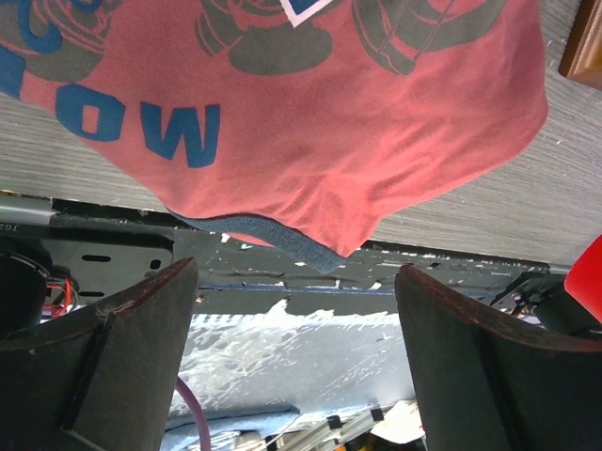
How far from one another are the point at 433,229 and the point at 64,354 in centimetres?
29.7

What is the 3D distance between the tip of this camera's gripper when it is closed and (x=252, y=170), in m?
0.045

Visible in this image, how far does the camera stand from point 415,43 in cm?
13.6

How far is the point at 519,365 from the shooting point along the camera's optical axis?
0.217 ft

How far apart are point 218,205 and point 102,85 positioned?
73 mm

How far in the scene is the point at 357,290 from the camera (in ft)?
1.190

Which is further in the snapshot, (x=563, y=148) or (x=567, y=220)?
(x=567, y=220)

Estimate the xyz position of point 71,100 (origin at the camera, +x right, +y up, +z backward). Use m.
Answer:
(-0.070, 0.039, -0.111)

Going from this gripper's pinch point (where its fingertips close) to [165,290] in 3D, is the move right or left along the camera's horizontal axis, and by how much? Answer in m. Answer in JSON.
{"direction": "left", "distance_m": 0.040}

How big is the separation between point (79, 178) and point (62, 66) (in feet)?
0.338

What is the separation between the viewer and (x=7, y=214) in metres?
0.197

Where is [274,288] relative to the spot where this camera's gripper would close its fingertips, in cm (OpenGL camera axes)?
(-2.1, -3.6, -17.0)

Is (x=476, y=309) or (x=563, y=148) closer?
(x=476, y=309)

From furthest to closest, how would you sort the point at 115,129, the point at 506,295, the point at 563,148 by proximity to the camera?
the point at 506,295, the point at 563,148, the point at 115,129

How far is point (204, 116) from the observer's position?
12.8cm

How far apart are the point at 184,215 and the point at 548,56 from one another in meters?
0.221

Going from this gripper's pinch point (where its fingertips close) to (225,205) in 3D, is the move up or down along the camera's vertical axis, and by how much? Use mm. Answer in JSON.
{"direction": "up", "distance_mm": 27}

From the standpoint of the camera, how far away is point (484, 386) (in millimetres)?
78

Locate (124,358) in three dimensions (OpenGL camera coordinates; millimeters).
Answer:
(-42, -31, -88)

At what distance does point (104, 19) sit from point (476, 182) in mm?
263

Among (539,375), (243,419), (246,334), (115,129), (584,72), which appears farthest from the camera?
(243,419)

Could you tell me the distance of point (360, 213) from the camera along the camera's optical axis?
21.5cm

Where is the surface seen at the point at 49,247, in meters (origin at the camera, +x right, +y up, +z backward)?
(-0.146, -0.012, -0.212)

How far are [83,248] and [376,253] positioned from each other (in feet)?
0.728

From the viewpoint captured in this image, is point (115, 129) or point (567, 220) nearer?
point (115, 129)

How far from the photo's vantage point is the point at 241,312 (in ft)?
1.094

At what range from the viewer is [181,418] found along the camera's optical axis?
1.634 feet
